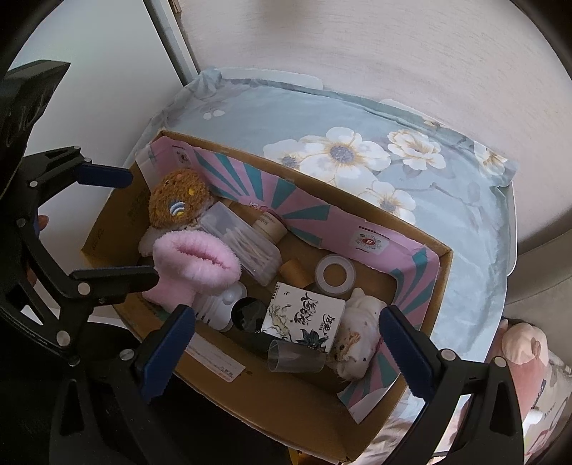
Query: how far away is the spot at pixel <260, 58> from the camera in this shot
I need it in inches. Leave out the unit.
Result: 11.9
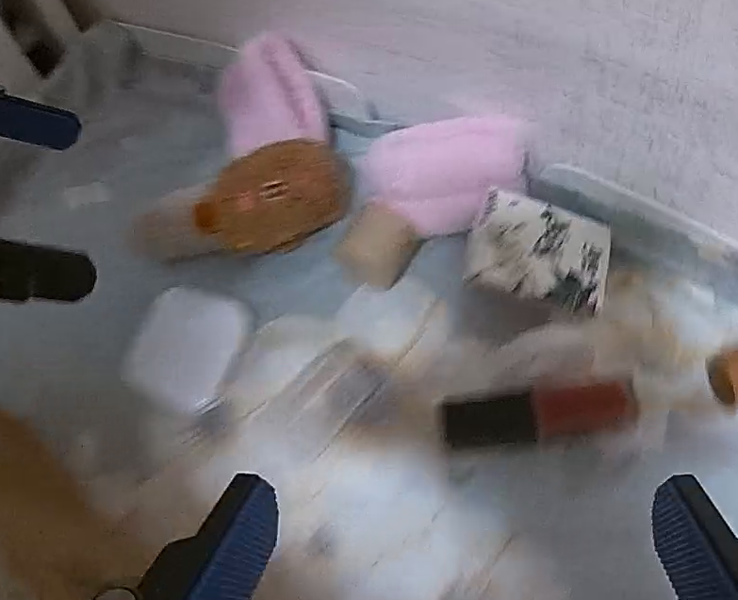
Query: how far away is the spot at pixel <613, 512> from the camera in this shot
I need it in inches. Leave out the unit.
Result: 8.0
